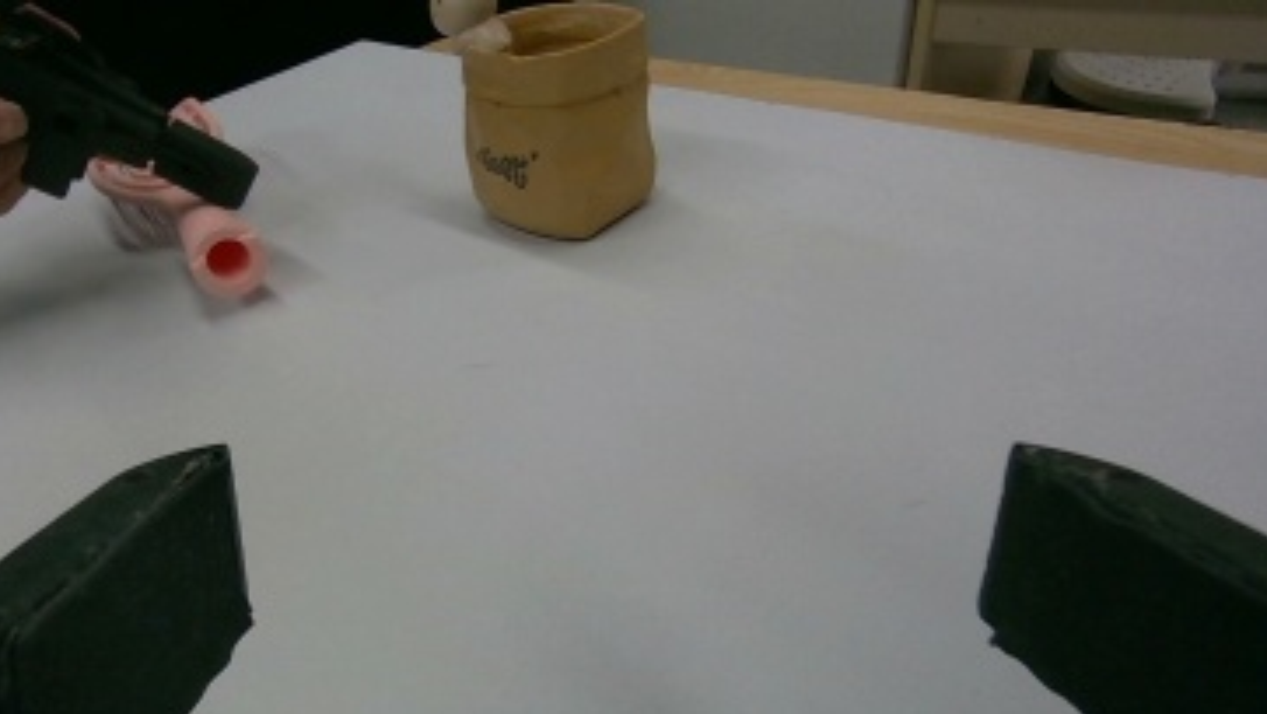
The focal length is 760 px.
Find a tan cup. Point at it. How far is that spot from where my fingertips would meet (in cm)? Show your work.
Where the fingertips would meet: pixel (601, 463), depth ≈ 11.2 cm
Tan cup: pixel (561, 152), depth ≈ 29.9 cm
Forward = object depth - fingertip depth = 29.9 - 11.2 = 18.7 cm
Right of the fingertips ≈ -0.1 cm
Down from the fingertips ≈ -11.1 cm
Total distance = √(forward² + right² + down²) = √(18.7² + (-0.1)² + (-11.1)²) = 21.7 cm
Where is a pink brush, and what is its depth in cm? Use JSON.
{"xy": [162, 215], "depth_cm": 38.5}
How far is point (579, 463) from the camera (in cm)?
22.5
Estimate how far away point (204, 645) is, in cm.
8.0
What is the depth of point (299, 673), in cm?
18.4
